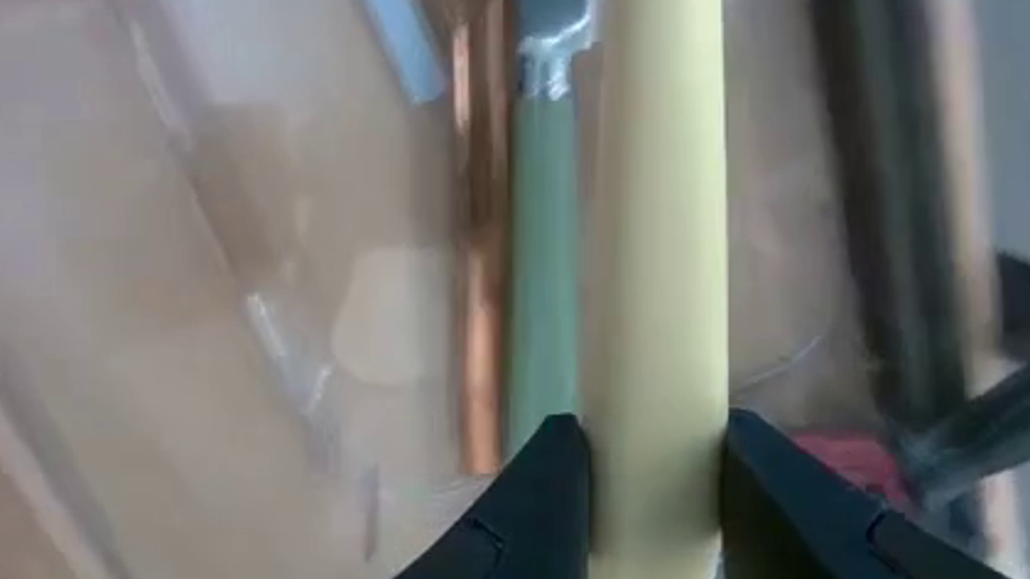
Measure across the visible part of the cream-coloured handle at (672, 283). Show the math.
Actual size ~ 1.5 cm
Edges: (594, 283), (724, 283)
Size in pixels = 724 - 594 = 130 px
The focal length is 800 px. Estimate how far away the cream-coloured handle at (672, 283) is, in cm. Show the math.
Distance from the camera = focal length * actual size / size in pixels = 800 * 1.5 / 130 = 9.2 cm
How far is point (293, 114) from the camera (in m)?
0.173
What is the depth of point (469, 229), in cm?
18.7
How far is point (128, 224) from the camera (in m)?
0.172
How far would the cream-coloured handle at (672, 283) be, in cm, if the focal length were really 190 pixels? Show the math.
Distance from the camera = focal length * actual size / size in pixels = 190 * 1.5 / 130 = 2.2 cm
